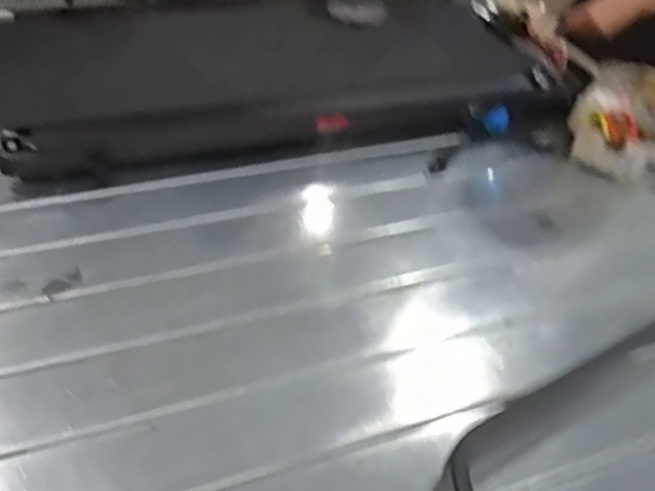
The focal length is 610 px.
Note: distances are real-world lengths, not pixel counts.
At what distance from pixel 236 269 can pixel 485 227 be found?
411 mm

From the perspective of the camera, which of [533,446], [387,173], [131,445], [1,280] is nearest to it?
[131,445]

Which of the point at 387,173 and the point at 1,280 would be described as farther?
the point at 387,173

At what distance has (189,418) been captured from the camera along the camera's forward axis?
1.976 feet

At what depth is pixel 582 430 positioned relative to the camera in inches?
26.24

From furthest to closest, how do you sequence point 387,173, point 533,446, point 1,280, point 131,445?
point 387,173
point 1,280
point 533,446
point 131,445

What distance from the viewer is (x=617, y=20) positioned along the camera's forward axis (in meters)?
1.272

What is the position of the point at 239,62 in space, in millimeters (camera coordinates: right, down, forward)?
(-162, -313, 1102)

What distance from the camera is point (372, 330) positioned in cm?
76.8

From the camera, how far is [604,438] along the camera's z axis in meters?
0.663

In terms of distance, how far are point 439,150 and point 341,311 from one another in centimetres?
45.3

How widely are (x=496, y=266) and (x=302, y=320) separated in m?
0.330

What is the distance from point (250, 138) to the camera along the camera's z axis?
1027mm

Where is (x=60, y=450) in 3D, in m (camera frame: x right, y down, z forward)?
(-0.263, 0.201, 0.546)

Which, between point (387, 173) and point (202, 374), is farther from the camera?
point (387, 173)

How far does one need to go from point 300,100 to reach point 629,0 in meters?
0.640

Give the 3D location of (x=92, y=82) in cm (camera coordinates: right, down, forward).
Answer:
(-37.6, -25.3, 96.2)

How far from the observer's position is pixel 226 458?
0.567m

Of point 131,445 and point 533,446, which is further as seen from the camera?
point 533,446

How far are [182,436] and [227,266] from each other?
10.88 inches

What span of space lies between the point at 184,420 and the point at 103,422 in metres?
0.083

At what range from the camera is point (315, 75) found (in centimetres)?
112.7

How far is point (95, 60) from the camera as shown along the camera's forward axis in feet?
3.272
